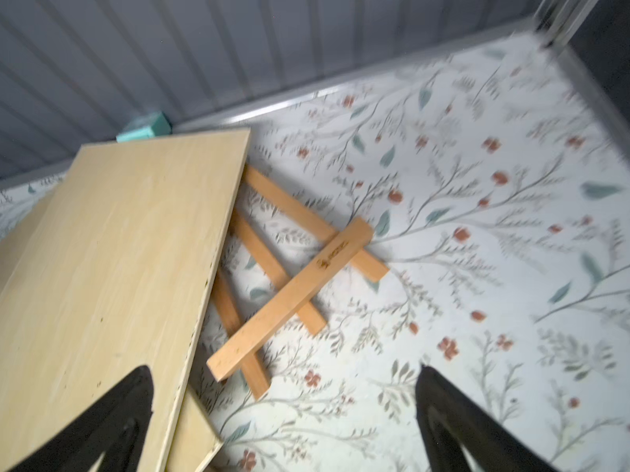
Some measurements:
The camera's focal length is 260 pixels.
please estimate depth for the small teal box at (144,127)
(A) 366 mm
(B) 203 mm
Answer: (A) 366 mm
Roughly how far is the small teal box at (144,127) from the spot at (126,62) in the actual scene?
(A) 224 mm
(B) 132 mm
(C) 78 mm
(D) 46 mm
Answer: (C) 78 mm
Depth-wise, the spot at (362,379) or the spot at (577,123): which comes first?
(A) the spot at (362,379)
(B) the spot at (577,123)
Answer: (A) the spot at (362,379)
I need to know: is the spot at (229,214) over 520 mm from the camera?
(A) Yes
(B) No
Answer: (B) No
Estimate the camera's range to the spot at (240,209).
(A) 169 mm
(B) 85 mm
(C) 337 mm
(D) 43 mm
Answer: (C) 337 mm
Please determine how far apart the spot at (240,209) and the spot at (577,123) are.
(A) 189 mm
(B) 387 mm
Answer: (B) 387 mm
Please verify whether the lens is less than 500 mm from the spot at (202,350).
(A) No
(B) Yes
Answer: (B) Yes
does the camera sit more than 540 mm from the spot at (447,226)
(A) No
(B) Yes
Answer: (A) No
